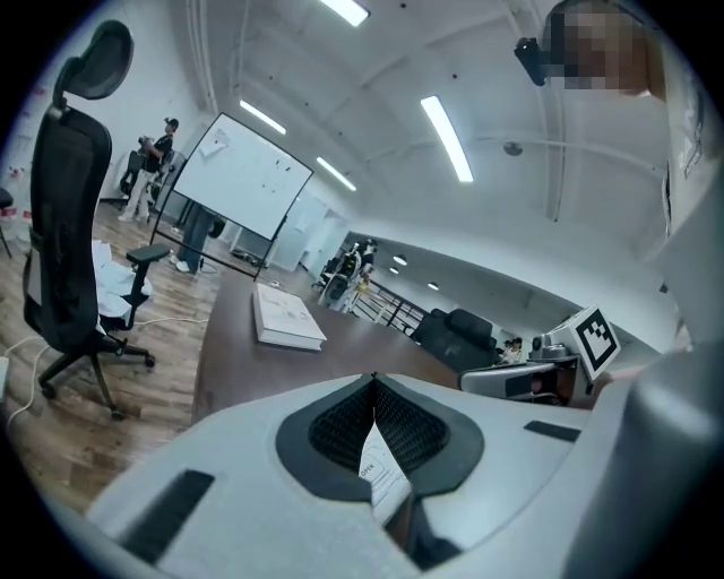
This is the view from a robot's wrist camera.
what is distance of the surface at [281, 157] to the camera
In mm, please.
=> 1378 millimeters
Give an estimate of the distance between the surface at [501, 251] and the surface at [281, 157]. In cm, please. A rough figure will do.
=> 334 centimeters
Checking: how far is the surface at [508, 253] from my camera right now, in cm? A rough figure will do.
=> 230 centimeters
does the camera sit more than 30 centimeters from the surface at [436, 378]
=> yes
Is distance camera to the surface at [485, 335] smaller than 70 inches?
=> yes
